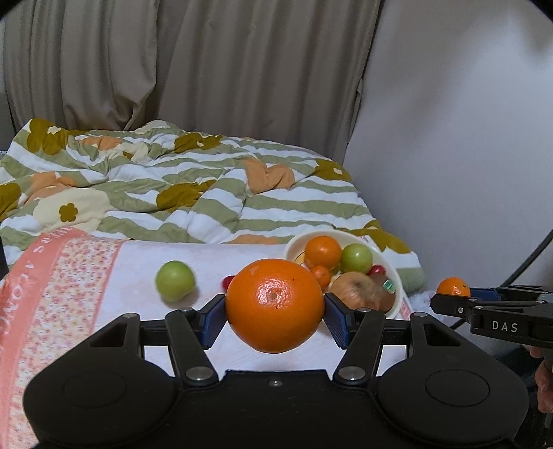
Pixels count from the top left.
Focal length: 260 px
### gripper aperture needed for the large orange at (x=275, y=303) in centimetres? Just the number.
5.3

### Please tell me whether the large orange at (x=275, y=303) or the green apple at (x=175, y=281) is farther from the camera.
green apple

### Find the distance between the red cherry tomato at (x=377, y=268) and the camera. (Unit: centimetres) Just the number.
40.5

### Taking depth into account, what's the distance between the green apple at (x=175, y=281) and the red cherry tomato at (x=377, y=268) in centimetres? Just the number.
30.9

